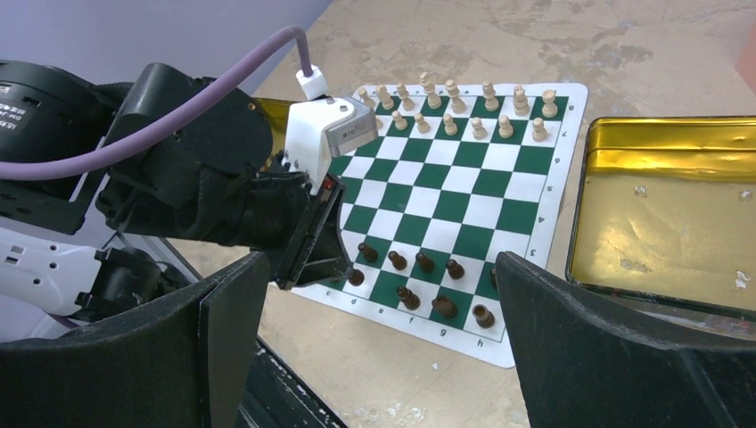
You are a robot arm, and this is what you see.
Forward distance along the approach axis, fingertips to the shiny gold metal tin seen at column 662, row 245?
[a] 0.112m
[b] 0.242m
a
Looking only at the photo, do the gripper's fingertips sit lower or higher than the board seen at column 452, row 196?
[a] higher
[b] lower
b
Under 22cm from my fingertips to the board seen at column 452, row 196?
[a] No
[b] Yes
a
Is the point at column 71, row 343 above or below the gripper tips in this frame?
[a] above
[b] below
b
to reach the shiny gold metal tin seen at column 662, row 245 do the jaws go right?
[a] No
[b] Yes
b
